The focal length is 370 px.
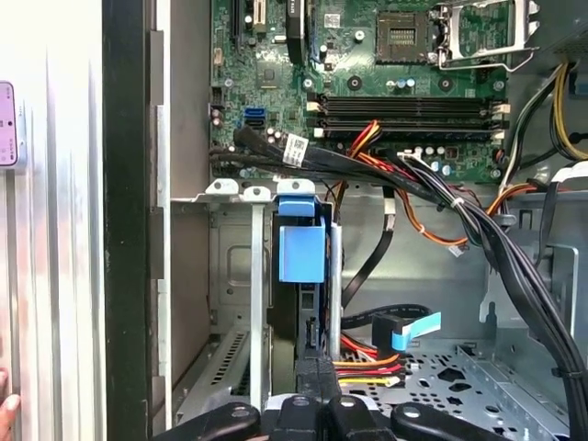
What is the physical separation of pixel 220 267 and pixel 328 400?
8.82 inches

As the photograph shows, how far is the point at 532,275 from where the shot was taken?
0.709 ft

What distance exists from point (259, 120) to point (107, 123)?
0.163 meters

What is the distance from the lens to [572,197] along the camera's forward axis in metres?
0.216

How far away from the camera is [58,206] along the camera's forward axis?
333 millimetres

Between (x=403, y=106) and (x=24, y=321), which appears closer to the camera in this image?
(x=403, y=106)

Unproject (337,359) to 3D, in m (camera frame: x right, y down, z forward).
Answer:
(0.022, 0.067, 0.180)

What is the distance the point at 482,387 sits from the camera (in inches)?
10.12

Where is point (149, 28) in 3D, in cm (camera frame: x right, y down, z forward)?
(-6.1, -8.3, 15.3)

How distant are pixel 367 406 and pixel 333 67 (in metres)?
0.267

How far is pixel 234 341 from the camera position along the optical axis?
295mm

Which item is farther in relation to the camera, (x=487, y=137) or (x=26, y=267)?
(x=26, y=267)

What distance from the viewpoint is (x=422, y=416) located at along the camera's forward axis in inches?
4.01

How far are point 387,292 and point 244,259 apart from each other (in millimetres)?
131

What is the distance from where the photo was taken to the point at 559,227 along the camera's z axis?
231 millimetres

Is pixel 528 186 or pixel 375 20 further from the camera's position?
pixel 375 20

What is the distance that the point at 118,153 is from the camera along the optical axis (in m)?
0.153
